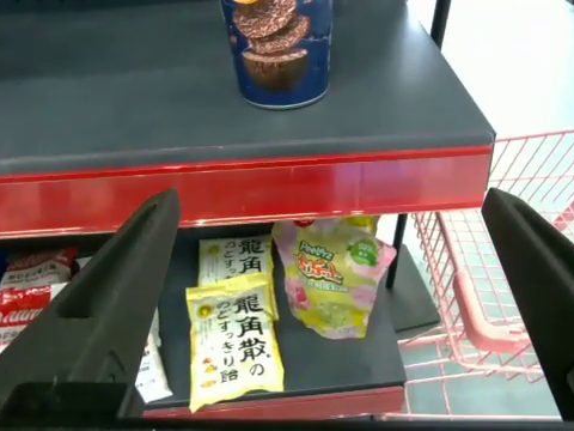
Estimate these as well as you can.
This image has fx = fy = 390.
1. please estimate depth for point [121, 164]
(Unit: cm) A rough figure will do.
~28 cm
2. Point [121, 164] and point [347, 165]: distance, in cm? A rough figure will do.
~16 cm
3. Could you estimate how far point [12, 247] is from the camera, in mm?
~757 mm
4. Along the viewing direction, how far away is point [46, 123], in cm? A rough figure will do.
~30 cm
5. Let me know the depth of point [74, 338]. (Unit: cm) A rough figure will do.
~7 cm
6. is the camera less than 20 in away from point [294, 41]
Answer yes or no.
yes
